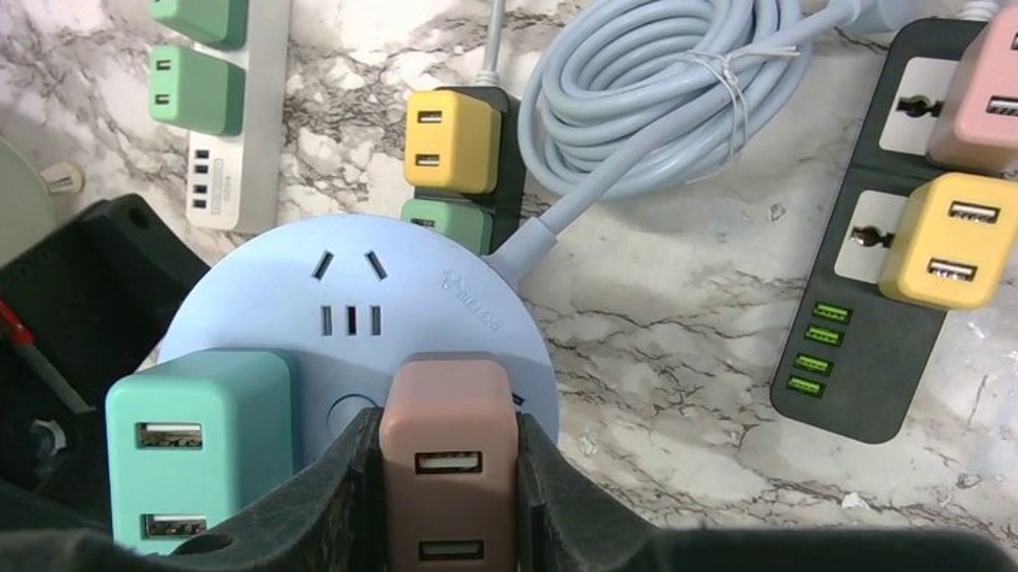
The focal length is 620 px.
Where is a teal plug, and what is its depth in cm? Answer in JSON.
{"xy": [203, 433], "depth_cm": 11.6}
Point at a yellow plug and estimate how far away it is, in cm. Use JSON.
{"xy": [967, 209], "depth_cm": 18.9}
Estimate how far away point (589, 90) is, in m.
0.256
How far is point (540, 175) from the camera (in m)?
0.271
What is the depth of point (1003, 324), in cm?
24.5
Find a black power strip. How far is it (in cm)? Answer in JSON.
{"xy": [863, 337], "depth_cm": 24.1}
